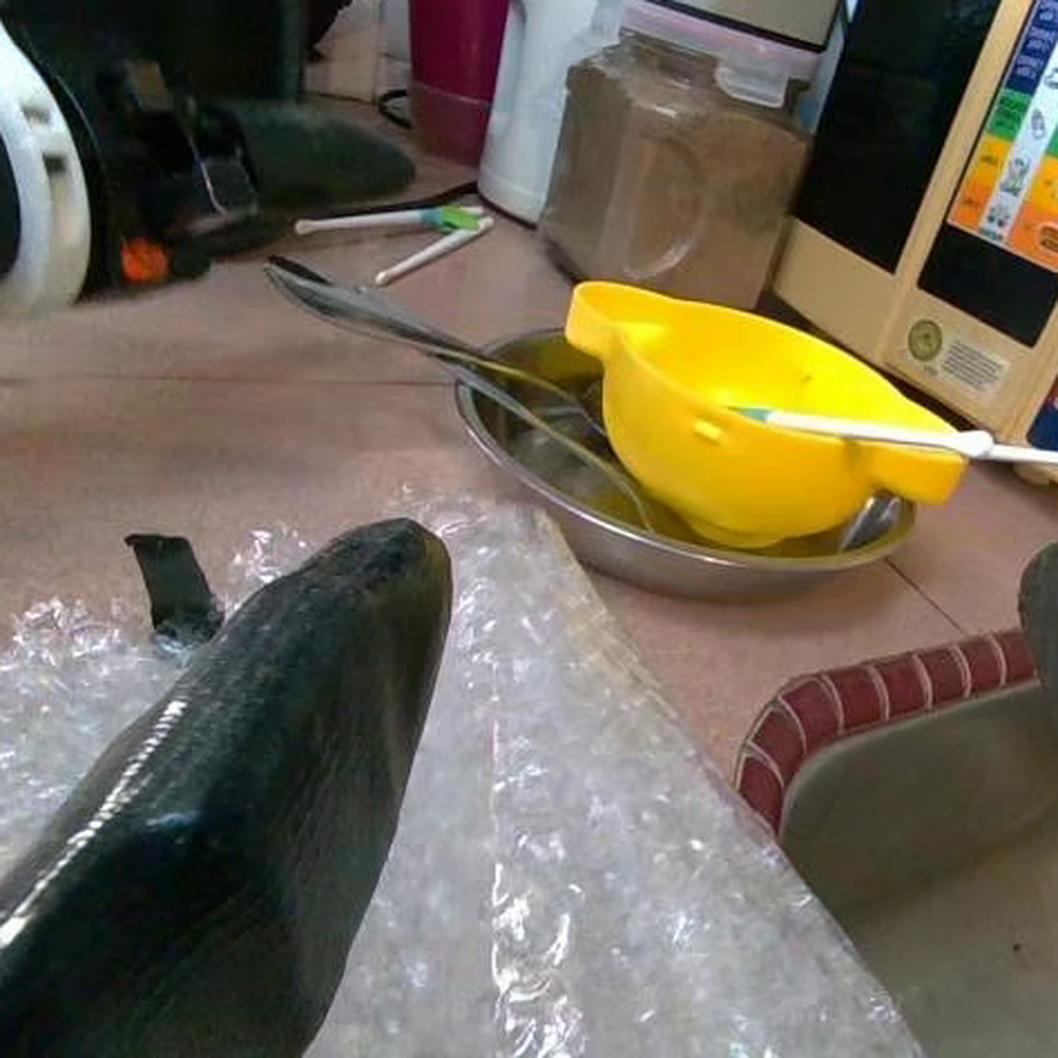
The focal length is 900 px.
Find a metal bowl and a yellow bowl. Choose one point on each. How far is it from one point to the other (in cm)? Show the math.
Metal bowl: at (664, 556), depth ≈ 25.7 cm
Yellow bowl: at (753, 483), depth ≈ 27.0 cm
Difference in the image plane ≈ 3.4 cm
Depth difference = 27.0 − 25.7 = 1.3 cm
Distance = √(difference in the image plane² + depth difference²) = √(3.4² + 1.3²) = 3.6 cm
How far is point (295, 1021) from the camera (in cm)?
6.5
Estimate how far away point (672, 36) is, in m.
0.424
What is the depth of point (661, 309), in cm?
33.4
